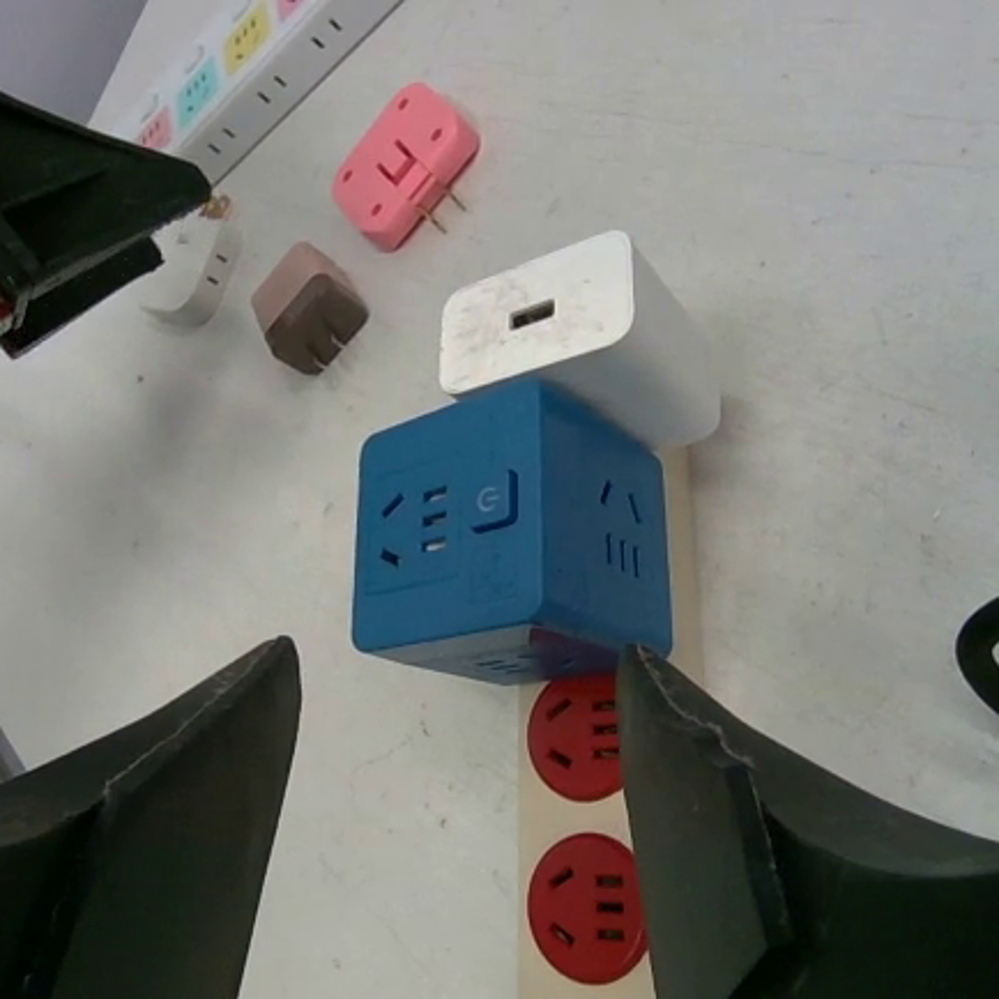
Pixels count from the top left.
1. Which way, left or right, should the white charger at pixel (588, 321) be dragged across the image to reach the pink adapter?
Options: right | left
left
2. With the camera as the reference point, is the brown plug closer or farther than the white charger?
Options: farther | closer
farther
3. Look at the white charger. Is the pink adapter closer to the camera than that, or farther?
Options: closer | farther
farther
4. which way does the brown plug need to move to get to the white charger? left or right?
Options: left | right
right
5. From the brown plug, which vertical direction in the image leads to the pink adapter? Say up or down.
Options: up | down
up
